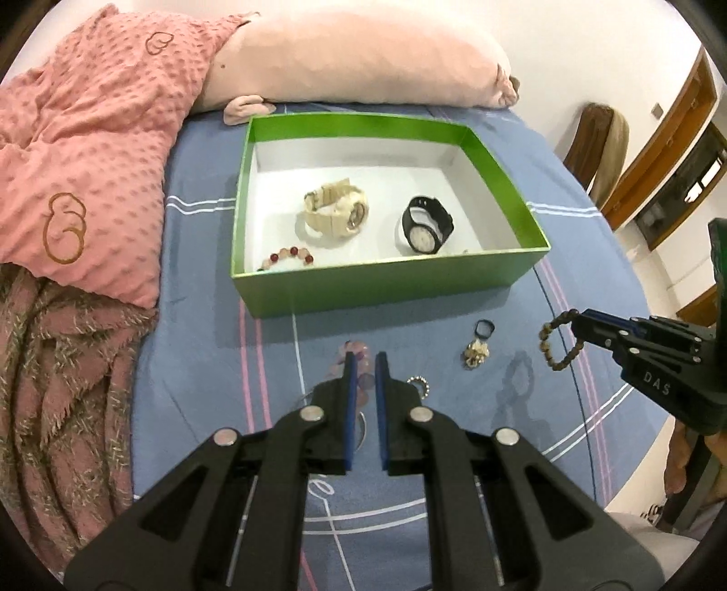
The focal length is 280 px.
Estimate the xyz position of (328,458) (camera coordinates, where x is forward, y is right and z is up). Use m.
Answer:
(0.065, -0.010, -0.045)

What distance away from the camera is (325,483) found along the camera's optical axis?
17.3 centimetres

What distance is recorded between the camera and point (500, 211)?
286 mm

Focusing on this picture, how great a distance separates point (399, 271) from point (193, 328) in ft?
0.592

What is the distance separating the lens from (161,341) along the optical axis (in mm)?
196

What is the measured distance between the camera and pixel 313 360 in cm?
21.8

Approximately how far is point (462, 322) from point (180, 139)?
464 millimetres

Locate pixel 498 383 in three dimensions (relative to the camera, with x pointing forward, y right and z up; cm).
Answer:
(23.1, 12.7, -8.9)

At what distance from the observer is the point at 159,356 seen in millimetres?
191

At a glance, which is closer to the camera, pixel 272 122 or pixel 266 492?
pixel 266 492

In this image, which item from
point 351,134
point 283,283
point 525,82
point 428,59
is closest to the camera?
point 283,283

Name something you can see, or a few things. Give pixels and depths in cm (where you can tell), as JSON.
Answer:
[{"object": "open green box", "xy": [386, 284], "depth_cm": 21.6}, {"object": "brown bead bracelet", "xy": [558, 343]}]

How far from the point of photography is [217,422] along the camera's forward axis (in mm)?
180

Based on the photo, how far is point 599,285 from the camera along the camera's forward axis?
0.322m

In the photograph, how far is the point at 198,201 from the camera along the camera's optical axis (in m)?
0.274

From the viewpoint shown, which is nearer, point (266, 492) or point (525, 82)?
point (266, 492)

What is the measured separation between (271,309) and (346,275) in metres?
0.072

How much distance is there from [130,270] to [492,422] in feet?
1.123
